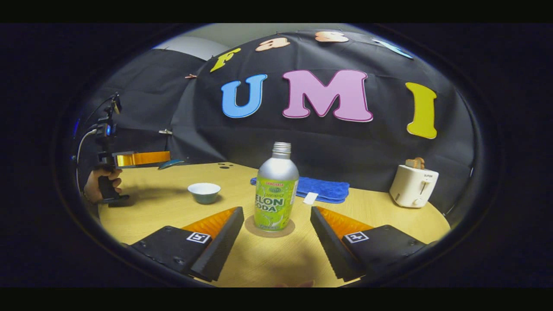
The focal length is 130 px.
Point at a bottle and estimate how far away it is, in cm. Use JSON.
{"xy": [277, 173], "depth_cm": 18.6}
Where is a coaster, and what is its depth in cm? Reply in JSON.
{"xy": [254, 230], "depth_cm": 20.5}
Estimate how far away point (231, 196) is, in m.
0.338
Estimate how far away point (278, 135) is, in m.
0.576
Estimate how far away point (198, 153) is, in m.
0.765
